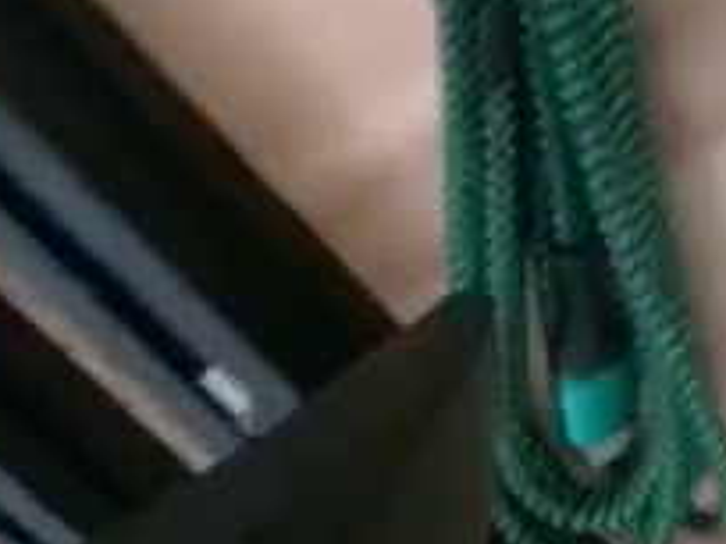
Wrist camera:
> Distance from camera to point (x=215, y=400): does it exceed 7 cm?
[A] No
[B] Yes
[B] Yes
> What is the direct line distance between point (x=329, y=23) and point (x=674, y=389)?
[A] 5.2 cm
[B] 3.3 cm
[A] 5.2 cm
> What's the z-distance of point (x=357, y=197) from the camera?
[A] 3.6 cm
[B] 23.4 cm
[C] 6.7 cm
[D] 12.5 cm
[D] 12.5 cm
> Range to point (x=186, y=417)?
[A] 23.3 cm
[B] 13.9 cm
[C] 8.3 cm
[B] 13.9 cm
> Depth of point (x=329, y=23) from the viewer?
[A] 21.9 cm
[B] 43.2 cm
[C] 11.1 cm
[C] 11.1 cm
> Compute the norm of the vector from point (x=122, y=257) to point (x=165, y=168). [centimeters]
1.0 cm.
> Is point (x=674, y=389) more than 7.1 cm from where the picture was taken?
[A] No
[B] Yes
[B] Yes
